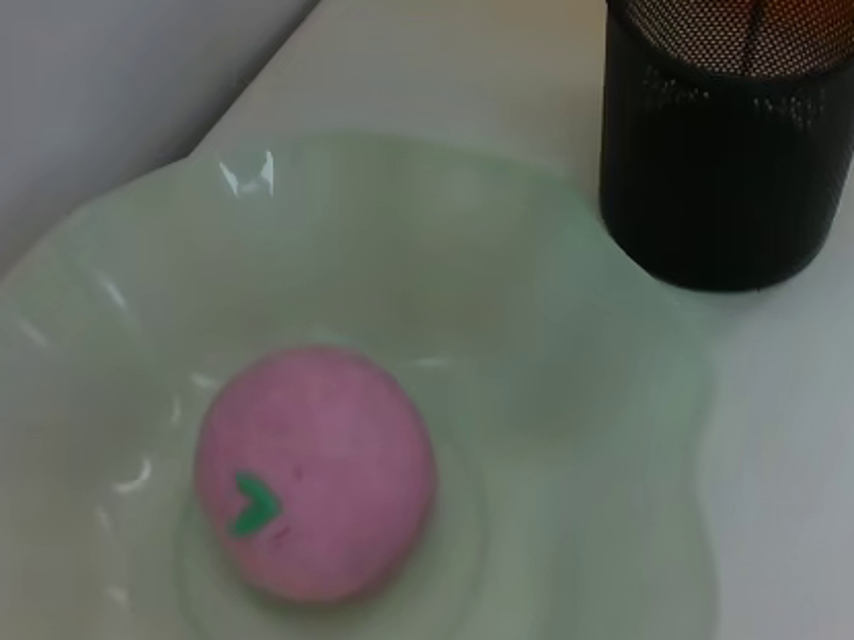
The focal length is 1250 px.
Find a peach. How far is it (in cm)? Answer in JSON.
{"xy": [315, 474], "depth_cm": 32.2}
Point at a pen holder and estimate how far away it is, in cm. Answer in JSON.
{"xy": [748, 83], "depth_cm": 32.9}
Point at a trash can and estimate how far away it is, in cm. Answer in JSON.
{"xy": [731, 165], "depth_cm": 36.0}
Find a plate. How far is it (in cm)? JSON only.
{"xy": [23, 370], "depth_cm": 35.8}
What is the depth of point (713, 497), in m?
0.37
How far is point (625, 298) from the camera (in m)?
0.37
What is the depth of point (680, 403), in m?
0.34
